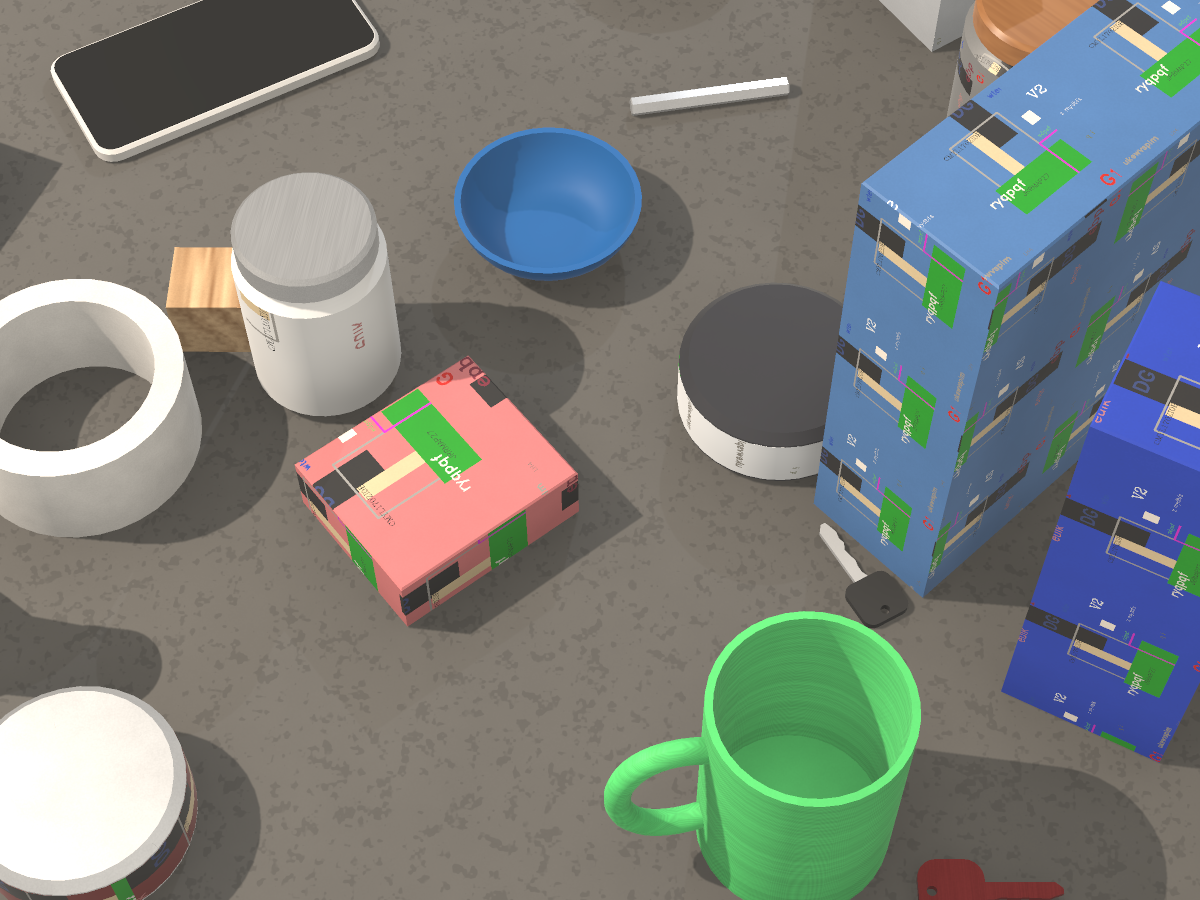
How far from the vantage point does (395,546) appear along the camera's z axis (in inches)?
34.17

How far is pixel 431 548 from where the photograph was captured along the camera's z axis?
86.7 cm

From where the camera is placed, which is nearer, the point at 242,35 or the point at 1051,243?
the point at 1051,243

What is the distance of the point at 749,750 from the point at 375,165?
1.132 feet

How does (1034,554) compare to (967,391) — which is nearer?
(967,391)

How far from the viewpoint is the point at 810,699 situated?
0.824 m

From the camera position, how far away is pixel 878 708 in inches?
31.38

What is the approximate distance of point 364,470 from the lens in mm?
888

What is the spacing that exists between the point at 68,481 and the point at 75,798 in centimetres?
13.6

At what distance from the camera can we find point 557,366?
0.954 metres

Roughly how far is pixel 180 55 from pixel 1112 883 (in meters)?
0.578

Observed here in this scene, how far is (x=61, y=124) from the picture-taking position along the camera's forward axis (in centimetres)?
103.2

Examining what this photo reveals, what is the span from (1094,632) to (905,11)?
0.383 metres

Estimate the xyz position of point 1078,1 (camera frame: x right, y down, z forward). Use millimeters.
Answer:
(205, -192, 925)

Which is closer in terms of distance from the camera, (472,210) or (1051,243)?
(1051,243)

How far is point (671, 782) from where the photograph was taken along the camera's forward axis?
845mm

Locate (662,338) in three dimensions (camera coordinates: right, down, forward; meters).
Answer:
(0.028, -0.050, 0.962)
